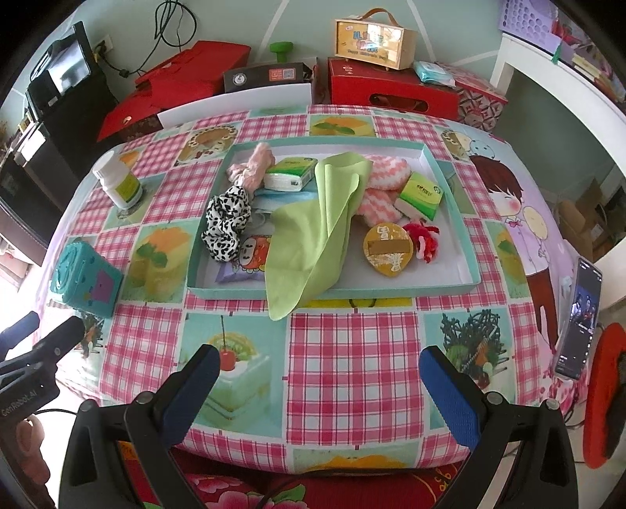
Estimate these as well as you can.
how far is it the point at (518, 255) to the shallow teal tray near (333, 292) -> I get 26.0 cm.
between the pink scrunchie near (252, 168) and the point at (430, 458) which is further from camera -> That's the pink scrunchie near (252, 168).
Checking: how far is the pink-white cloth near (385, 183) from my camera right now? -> Around 24.0 cm.
